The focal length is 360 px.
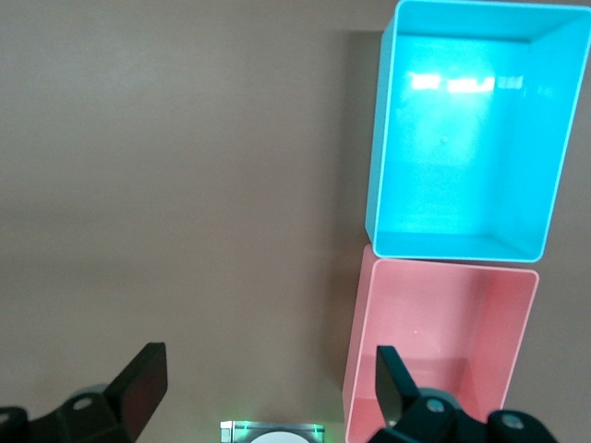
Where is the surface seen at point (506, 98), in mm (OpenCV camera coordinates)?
(320, -191, 543)

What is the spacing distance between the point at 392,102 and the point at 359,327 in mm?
348

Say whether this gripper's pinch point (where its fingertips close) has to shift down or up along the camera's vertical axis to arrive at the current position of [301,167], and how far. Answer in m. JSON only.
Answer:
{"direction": "up", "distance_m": 0.146}

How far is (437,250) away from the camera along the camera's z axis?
0.519m

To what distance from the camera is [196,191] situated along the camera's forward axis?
56.4 cm

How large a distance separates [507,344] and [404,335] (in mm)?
159

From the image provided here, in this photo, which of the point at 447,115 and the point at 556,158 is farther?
the point at 447,115

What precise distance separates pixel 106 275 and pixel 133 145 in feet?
0.731

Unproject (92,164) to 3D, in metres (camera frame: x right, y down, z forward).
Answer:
(-0.318, -0.090, 0.549)

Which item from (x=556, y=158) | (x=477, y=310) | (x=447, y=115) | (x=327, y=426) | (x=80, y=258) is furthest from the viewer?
(x=327, y=426)

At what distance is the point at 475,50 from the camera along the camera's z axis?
0.525 metres

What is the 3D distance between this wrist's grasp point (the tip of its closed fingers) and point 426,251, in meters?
0.401

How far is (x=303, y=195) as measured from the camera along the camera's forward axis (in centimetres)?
57.0

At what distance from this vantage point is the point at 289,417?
0.671m

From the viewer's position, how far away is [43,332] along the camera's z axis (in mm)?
615

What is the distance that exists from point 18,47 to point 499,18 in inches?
25.92

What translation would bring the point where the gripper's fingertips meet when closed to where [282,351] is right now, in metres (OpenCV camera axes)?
(-0.017, 0.169, 0.472)

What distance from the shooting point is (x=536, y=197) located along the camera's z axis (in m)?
0.502

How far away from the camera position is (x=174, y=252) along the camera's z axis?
587 mm

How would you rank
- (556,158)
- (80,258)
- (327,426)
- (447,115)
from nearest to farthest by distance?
(556,158) < (447,115) < (80,258) < (327,426)

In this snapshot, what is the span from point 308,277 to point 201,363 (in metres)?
0.251

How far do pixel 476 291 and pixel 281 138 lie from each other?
42.1 centimetres

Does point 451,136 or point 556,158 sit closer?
point 556,158

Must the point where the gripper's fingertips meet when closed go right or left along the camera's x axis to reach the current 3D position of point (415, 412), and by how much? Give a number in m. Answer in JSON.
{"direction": "right", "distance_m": 0.045}

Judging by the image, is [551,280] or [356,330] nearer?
[356,330]

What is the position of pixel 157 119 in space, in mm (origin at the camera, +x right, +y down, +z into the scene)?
(-212, -156, 536)

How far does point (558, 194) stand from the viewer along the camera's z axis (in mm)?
579
